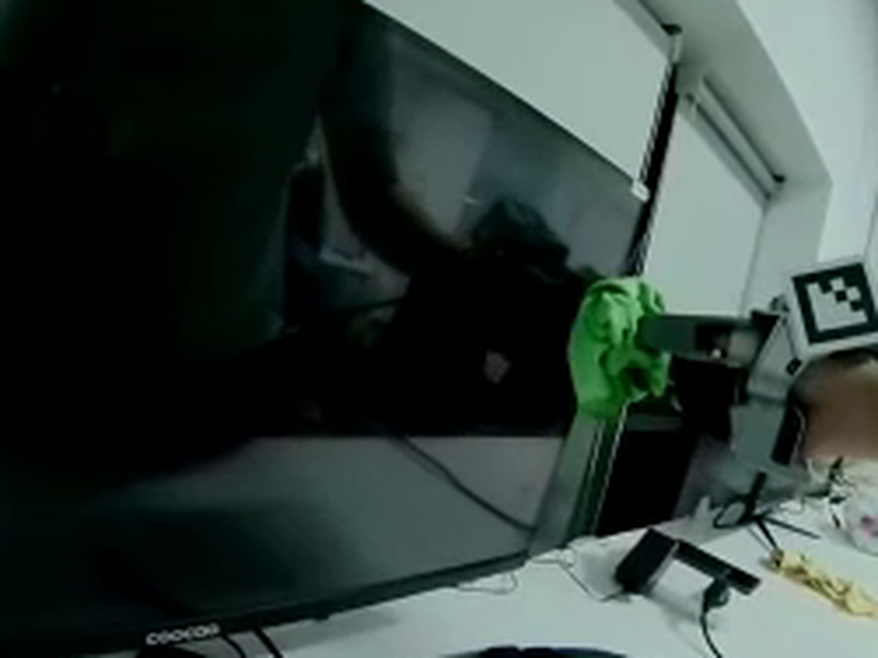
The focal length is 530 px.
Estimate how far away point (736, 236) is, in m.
1.507
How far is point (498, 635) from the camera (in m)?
0.537
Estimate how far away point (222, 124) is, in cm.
20.2
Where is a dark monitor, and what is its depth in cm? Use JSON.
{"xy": [50, 281], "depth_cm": 17.4}
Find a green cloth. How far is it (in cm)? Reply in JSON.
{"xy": [610, 369], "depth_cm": 42.3}
